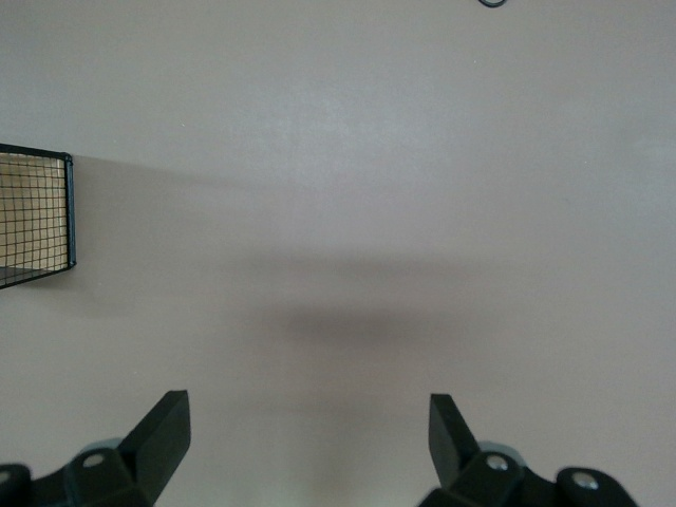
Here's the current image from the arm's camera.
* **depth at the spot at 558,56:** 52 cm
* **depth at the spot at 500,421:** 61 cm
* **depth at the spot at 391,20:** 52 cm
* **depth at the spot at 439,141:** 54 cm
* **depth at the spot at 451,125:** 54 cm
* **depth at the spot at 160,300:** 58 cm
